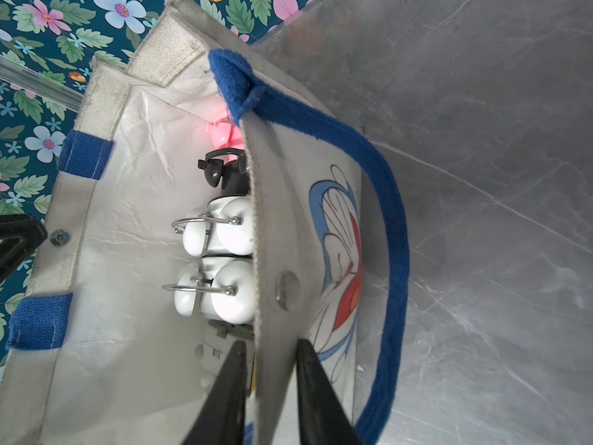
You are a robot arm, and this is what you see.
Straight-line range from the fingertips to the canvas bag near (115, 389): 21.7 cm.
